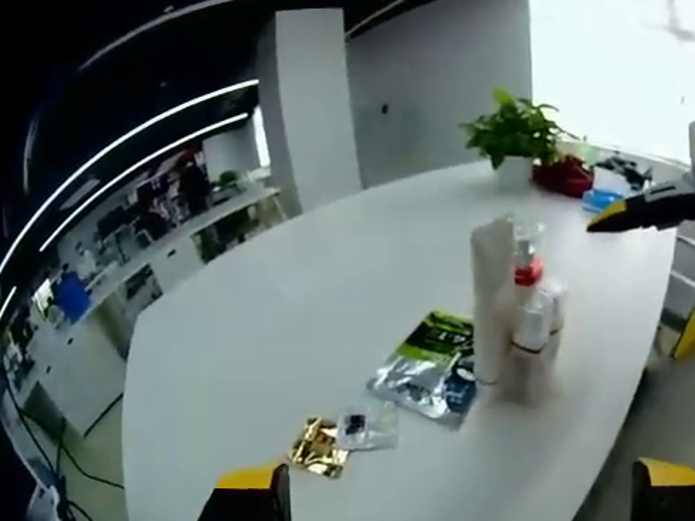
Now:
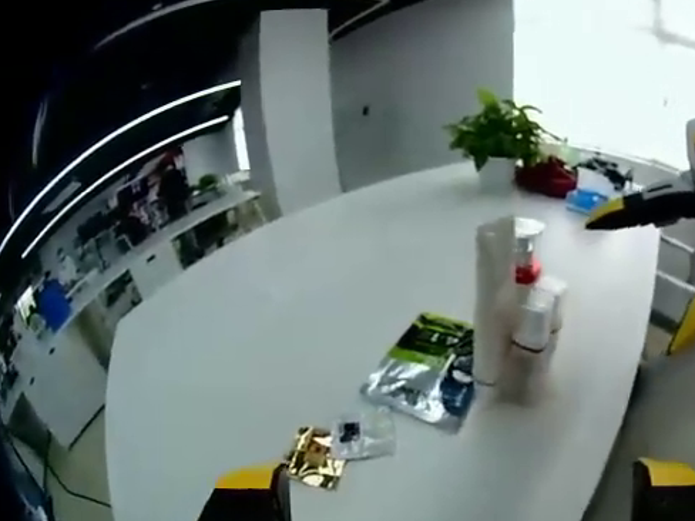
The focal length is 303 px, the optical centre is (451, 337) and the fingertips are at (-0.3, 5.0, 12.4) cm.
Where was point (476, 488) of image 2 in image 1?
[473, 484]
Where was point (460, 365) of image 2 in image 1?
[465, 363]
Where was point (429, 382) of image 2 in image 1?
[433, 379]
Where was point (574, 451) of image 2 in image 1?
[573, 451]
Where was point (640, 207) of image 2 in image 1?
[642, 209]
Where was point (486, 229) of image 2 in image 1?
[481, 233]
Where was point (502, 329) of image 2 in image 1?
[501, 329]
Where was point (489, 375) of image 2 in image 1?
[490, 374]
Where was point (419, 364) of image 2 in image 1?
[425, 362]
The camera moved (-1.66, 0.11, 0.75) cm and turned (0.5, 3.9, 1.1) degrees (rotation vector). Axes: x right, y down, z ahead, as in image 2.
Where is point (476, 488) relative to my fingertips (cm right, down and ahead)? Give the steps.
Match in image 1: (473, 484)
Lens distortion: significant, but it mostly cancels in the depth
Without the rotation = (473, 484) rotated by (-0.5, -3.9, -1.1) degrees = (455, 487)
Shift in x = 455 − 476 = -21 px
Pixels from centre = 455 − 451 = 4 px
Depth = (focal length × move right − pixels from centre × move ahead) ÷ shift = (303 × (-1.66) − 4 × 0.75) ÷ (-21) = (-502.98 − 3) ÷ (-21) = -505.98 ÷ (-21) = 24.1 cm
Right of the camera ≈ 2.1 cm
Down from the camera ≈ 13.2 cm
From the fingertips = (right, down, depth) − fingertips = (2.1, 13.2, 24.1) − (-0.3, 5.0, 12.4) = (2.4, 8.2, 11.7) cm
Between the fingers? no
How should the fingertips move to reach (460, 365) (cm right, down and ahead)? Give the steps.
Match in image 1: (465, 363)
Lens distortion: small
Without the rotation = (465, 363) rotated by (-0.5, -3.9, -1.1) degrees = (445, 366)
Shift in x = 445 − 460 = -15 px
Pixels from centre = 445 − 451 = -6 px
Depth = (focal length × move right − pixels from centre × move ahead) ÷ shift = (303 × (-1.66) − (-6) × 0.75) ÷ (-15) = (-502.98 − (-4.5)) ÷ (-15) = -498.48 ÷ (-15) = 33.2 cm
Right of the camera = (x − centre x) × depth ÷ focal length = (460 − 451) × 33.2 ÷ 303 = 1.0 cm
Down from the camera = (y − centre y) × depth ÷ focal length = (365 − 337) × 33.2 ÷ 303 = 3.1 cm
From the fingertips = (right, down, depth) − fingertips = (1.0, 3.1, 33.2) − (-0.3, 5.0, 12.4) = (1.3, -1.9, 20.8) cm
Between the fingers? no
